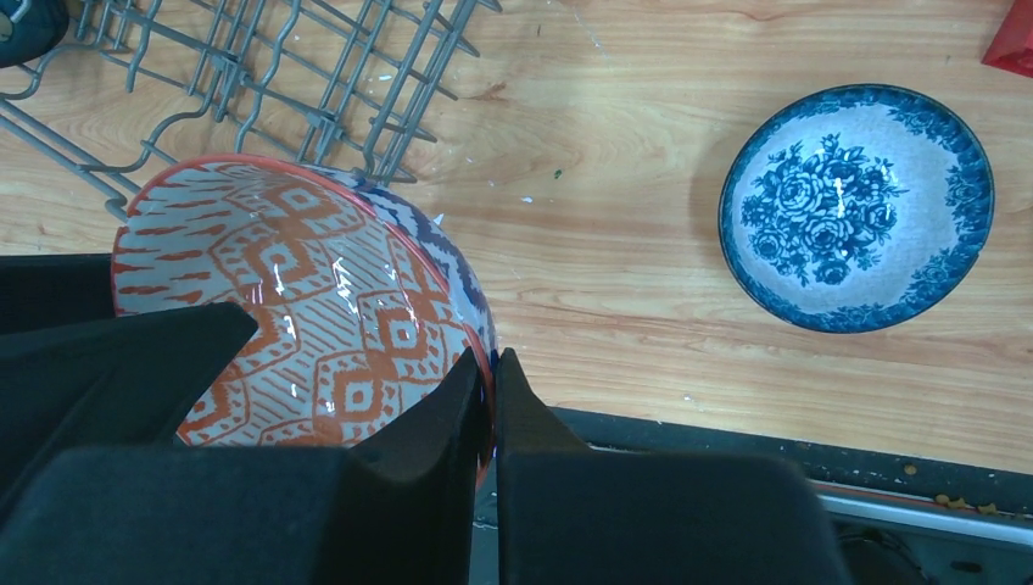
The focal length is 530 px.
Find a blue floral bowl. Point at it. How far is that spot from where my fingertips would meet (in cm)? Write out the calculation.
Where the fingertips would meet: at (490, 358), depth: about 14.9 cm
Blue floral bowl: at (855, 218), depth: about 29.0 cm
Ahead = object depth - fingertip depth = 29.0 - 14.9 = 14.1 cm
Right of the fingertips: about 19.8 cm
Down from the fingertips: about -5.9 cm
Total distance = sqrt(ahead^2 + right^2 + down^2) = sqrt(14.1^2 + 19.8^2 + (-5.9)^2) = 25.0 cm
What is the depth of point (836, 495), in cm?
33.5
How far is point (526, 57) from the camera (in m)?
0.325
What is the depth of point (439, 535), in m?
0.062
